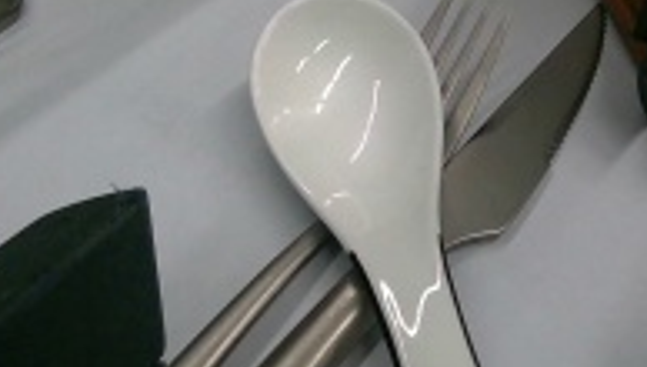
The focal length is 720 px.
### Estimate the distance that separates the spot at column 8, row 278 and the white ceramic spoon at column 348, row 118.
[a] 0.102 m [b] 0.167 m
a

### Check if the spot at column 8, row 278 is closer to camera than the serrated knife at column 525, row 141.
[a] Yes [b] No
a

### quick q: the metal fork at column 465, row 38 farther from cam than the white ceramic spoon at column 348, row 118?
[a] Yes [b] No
a

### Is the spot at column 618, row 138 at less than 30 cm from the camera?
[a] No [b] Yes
b

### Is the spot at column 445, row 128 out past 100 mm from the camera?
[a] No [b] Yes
b

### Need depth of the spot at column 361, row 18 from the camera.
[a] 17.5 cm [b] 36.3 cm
a

